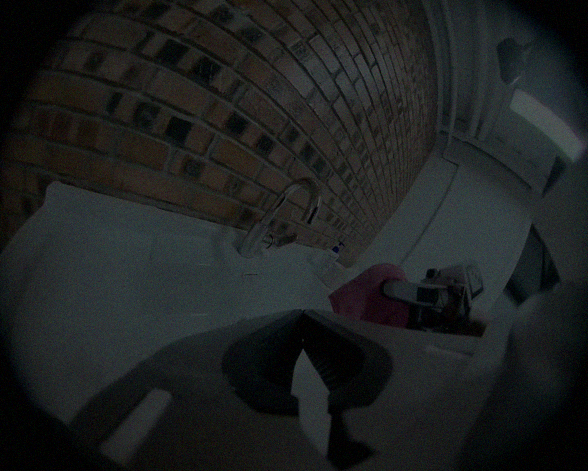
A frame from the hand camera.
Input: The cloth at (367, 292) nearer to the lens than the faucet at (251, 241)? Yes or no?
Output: Yes
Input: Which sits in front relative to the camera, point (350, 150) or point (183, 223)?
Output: Point (183, 223)
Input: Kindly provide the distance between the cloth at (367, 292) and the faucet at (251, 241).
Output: ~295 mm
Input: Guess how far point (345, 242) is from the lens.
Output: ~963 mm
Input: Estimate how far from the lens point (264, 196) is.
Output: ~383 mm
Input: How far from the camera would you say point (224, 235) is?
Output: ~351 mm
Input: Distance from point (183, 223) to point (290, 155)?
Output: ~322 mm
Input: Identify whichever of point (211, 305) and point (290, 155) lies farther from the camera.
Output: Point (290, 155)
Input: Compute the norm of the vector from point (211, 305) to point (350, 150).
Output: ~663 mm
